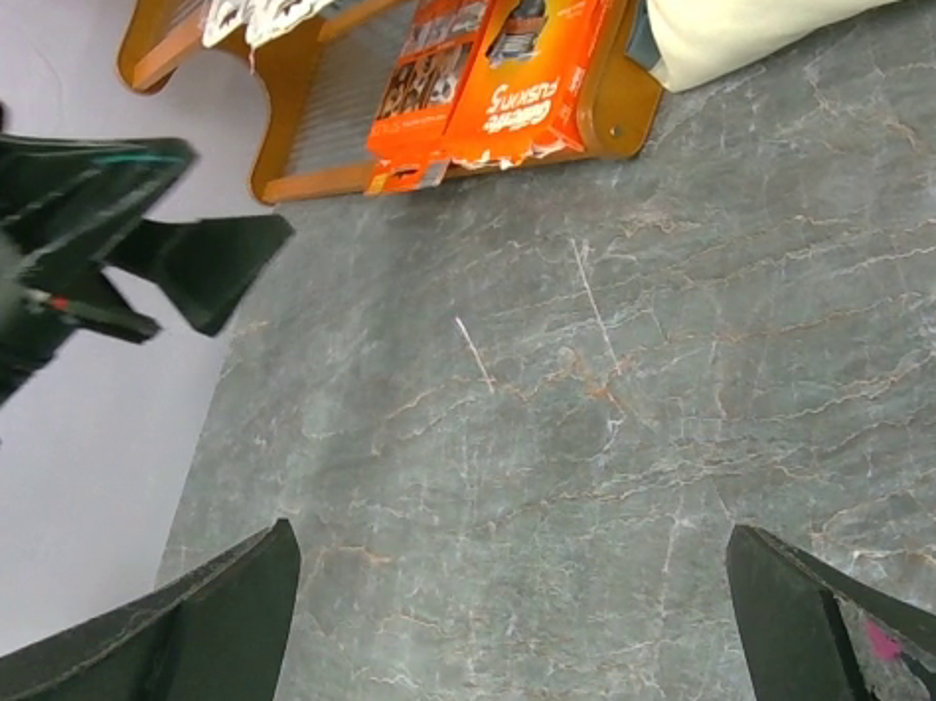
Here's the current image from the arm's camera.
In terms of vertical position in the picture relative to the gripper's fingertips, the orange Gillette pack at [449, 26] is further up.
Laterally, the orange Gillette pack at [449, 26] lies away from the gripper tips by 0.04 m left.
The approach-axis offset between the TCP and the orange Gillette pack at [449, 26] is 0.42 m.
